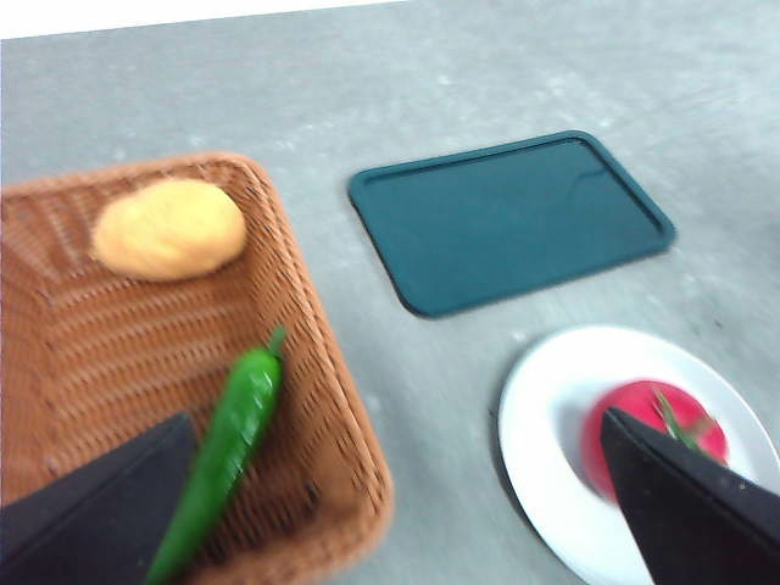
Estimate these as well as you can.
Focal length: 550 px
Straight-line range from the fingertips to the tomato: 26 centimetres.
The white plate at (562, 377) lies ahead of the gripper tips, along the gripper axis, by 25 centimetres.
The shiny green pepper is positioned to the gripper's left.
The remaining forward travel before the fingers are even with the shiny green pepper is 17 centimetres.
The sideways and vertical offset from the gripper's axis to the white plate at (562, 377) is 12 centimetres to the right and 12 centimetres down.
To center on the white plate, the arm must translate right.
